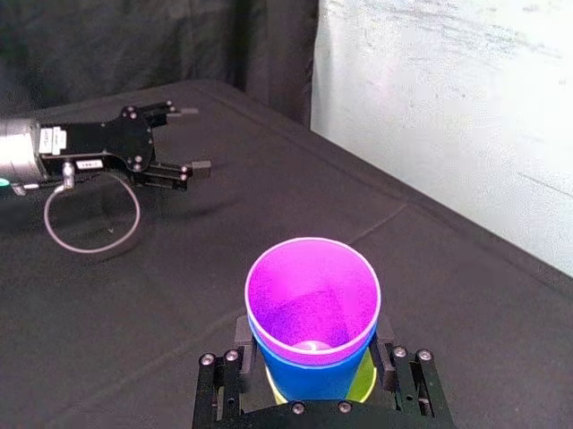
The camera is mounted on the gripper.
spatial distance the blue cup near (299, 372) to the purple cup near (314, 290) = 1.8 inches
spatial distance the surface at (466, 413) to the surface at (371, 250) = 6.9 inches
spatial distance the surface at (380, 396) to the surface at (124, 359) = 8.1 inches
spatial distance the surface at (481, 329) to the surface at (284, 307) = 8.8 inches
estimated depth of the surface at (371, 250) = 15.3 inches
